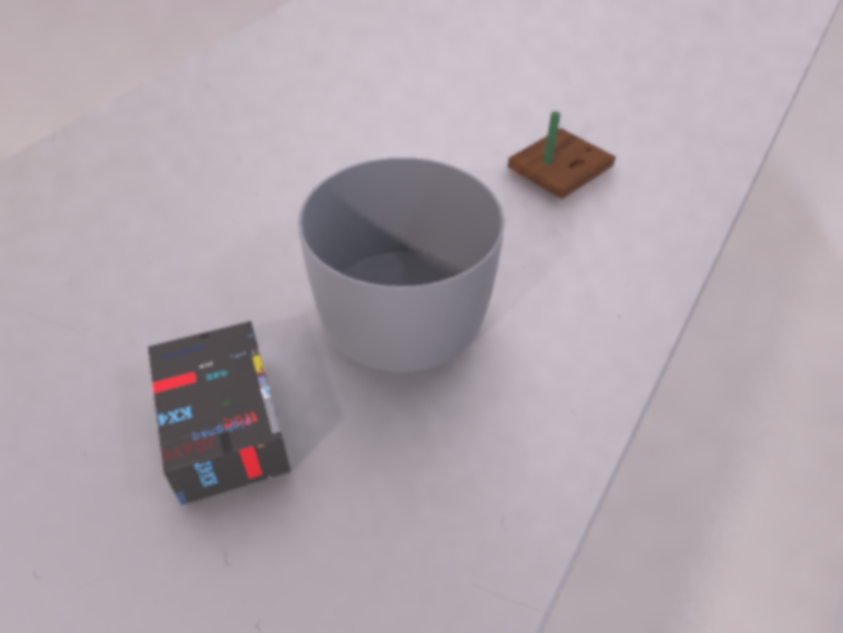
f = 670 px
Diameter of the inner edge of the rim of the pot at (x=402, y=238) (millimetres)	110 millimetres
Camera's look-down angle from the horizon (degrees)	47 degrees
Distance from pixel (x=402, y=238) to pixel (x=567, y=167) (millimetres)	154 millimetres
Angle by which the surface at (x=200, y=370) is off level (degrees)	0 degrees
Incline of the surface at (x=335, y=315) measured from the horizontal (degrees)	85 degrees
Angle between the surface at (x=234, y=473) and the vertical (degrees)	0 degrees
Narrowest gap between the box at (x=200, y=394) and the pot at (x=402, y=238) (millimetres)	38 millimetres
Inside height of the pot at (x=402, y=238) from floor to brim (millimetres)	71 millimetres
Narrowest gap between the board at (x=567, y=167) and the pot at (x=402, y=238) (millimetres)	110 millimetres
